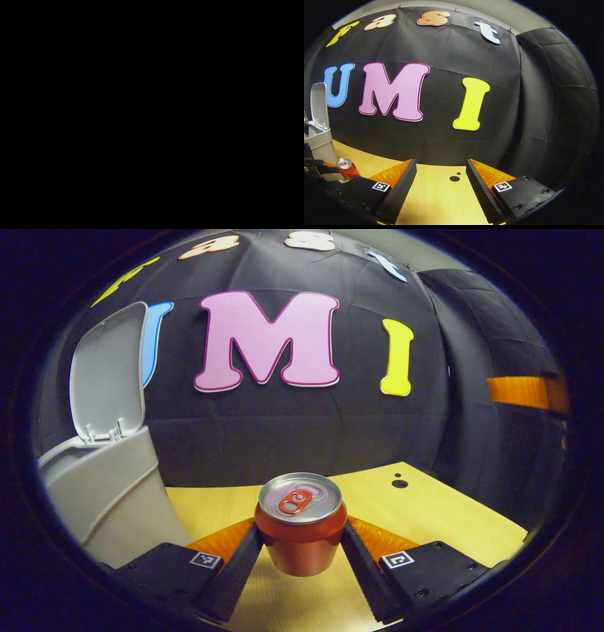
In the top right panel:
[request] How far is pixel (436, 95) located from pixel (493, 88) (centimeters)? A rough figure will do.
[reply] Around 32 cm.
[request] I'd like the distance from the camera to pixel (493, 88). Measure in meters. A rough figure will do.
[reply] It's roughly 0.55 m from the lens.
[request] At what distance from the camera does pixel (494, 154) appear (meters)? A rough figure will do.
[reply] Estimated at 0.64 m.
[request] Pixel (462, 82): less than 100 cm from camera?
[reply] Yes
